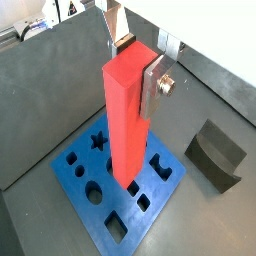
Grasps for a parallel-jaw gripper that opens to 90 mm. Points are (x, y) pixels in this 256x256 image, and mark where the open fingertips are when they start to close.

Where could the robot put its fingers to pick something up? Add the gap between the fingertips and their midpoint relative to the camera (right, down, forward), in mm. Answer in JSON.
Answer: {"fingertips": [[225, 167], [231, 198]], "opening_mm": 59, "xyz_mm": [248, 95, 371]}

